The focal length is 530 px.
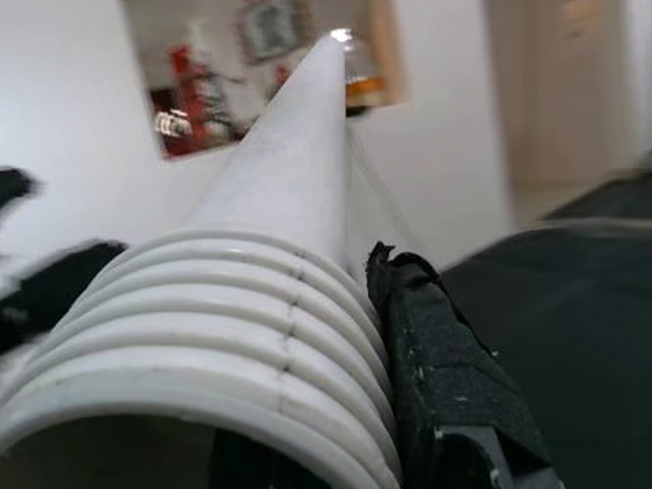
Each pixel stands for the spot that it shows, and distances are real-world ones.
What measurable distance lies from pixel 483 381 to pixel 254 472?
2.9 centimetres

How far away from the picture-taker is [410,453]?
6.2 centimetres

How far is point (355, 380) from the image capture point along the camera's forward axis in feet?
0.213

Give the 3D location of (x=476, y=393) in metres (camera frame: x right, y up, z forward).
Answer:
(0.017, -0.017, 0.062)

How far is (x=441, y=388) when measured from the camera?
0.062 metres

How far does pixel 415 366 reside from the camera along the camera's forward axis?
0.216 feet

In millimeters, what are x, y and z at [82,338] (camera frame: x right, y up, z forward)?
(-30, -12, 65)

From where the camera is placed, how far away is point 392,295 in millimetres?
81

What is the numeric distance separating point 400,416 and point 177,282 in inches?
1.27

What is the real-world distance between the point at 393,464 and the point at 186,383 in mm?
26

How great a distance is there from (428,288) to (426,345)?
1.6 centimetres

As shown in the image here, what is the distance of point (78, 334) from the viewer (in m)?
0.065

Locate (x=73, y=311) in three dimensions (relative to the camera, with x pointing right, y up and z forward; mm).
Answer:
(-33, -9, 68)

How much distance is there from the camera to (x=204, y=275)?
0.218ft

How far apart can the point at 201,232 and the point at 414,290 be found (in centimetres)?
3.3

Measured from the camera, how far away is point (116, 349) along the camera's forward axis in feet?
0.208

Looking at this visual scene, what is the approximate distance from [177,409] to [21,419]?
0.062ft

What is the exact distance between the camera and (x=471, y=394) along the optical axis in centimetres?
6.2
